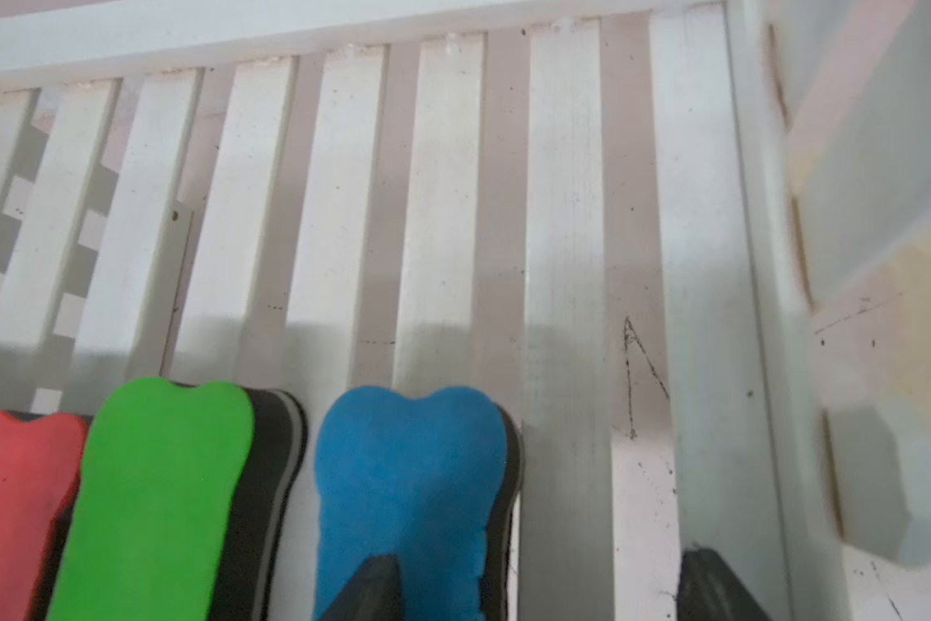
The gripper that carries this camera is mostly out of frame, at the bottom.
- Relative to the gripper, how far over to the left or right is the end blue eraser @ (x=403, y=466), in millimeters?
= 24 left
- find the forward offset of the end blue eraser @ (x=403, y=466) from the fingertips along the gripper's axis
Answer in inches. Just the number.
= 0.4
